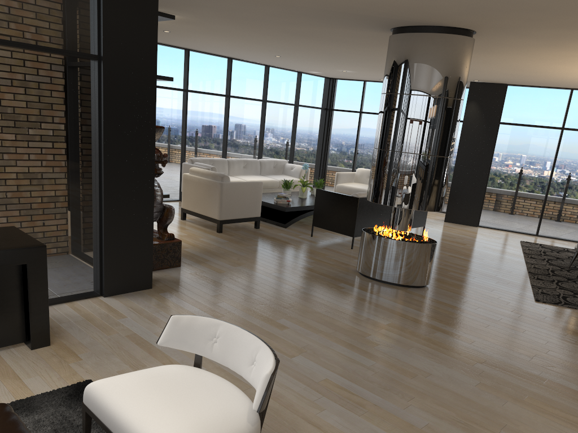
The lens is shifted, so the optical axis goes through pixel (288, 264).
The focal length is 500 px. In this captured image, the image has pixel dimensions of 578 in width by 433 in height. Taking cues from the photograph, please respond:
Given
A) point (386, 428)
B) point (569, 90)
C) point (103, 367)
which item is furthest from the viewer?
point (569, 90)

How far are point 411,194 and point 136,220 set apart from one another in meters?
2.87

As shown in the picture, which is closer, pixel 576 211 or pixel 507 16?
pixel 507 16

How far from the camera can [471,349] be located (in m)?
4.20

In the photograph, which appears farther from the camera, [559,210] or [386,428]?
[559,210]

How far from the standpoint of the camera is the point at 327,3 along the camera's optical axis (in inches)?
176

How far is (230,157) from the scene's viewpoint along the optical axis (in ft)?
33.6

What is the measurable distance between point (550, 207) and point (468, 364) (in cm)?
692

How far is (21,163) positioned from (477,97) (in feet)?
27.4

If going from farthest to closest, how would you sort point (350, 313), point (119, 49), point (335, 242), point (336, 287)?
point (335, 242)
point (336, 287)
point (350, 313)
point (119, 49)

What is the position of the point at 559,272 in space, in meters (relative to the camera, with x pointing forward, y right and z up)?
(7.03, 3.82, -0.11)

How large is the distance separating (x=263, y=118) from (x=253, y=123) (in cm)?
29

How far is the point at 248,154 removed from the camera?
1058 cm

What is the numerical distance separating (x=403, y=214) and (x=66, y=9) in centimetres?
377

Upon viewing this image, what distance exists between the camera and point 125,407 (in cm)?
217

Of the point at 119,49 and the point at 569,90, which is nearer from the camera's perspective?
the point at 119,49

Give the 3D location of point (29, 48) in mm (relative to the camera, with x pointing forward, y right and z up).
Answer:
(3607, -1882, 1565)

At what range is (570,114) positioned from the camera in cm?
907

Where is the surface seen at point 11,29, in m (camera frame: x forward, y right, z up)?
(3.54, -1.98, 1.67)

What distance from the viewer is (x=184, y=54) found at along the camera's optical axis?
351 inches

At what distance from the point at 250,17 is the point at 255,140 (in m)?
5.17

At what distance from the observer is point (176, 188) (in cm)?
953

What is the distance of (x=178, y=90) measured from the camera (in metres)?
8.94
